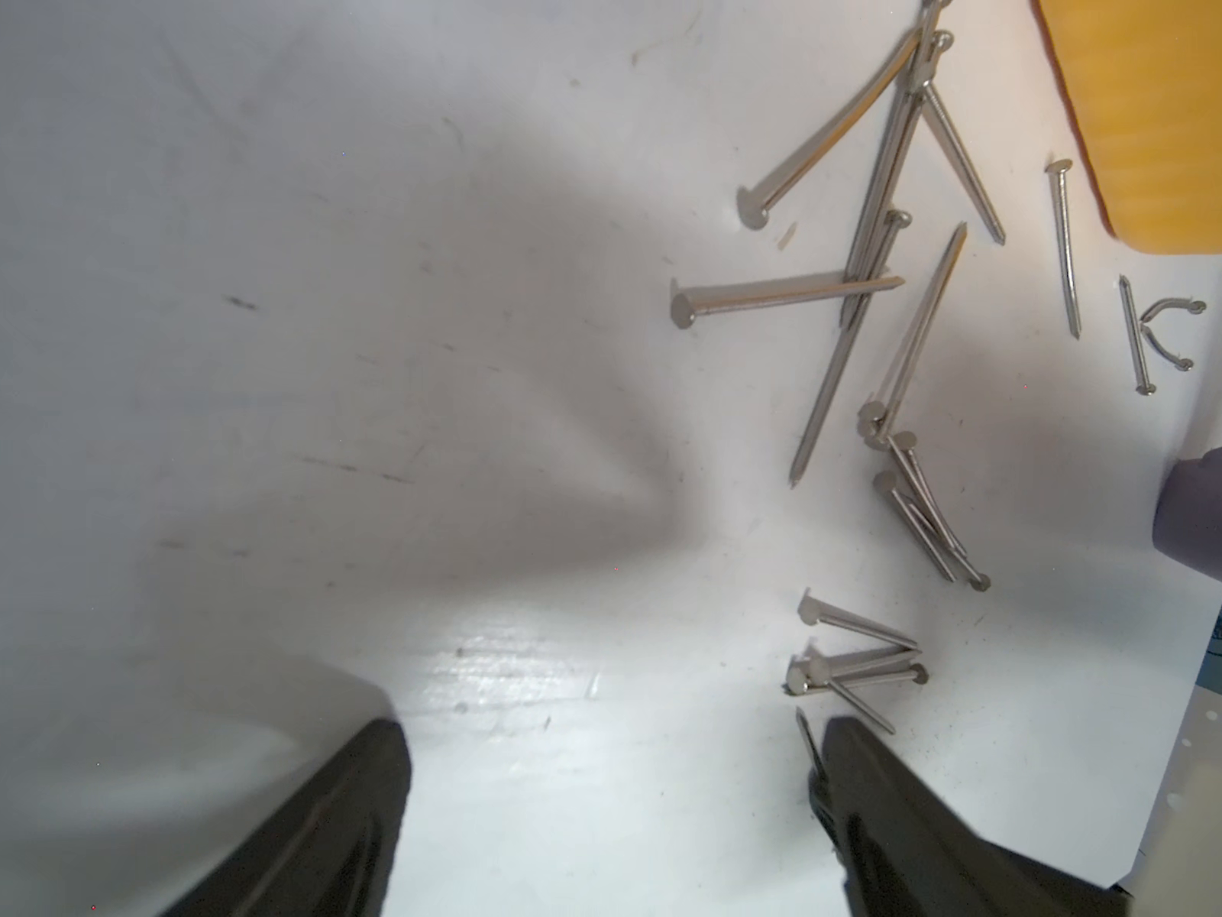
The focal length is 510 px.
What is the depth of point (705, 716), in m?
0.140
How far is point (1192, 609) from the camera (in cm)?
42.5
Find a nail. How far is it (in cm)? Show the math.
Location: (1059, 166)
Edges: (1059, 160), (1066, 316)
Size in the image = sqrt((1066 - 1059)**2 + (316 - 160)**2) = 156 px
True size ~ 6.0 cm
Distance = focal length * true size / size in the image = 510 * 6.0 / 156 = 19.6 cm
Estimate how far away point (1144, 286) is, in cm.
24.7
